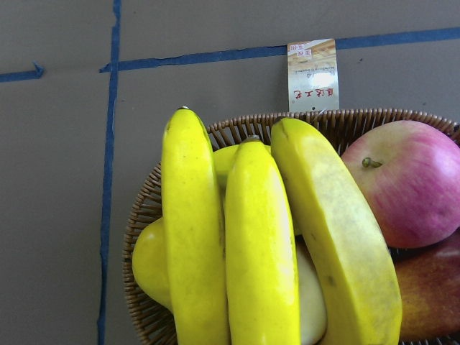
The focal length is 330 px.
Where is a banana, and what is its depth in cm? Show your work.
Location: (338, 224)
Opposite edges: (305, 239), (376, 221)
Size in the image = sqrt((376 - 305)^2 + (239 - 221)^2) = 73 px
Physical size: about 4.3 cm
Depth = focal length * physical size / size in the image = 330 * 4.3 / 73 = 19.4 cm
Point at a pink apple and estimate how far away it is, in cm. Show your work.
Location: (407, 182)
Opposite edges: (385, 123), (445, 237)
Size in the image = sqrt((445 - 385)^2 + (237 - 123)^2) = 129 px
Physical size: about 8.1 cm
Depth = focal length * physical size / size in the image = 330 * 8.1 / 129 = 20.7 cm
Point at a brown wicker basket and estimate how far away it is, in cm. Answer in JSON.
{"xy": [341, 126], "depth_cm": 25.6}
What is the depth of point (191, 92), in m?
0.327
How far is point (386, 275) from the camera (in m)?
0.191
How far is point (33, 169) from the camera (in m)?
0.358
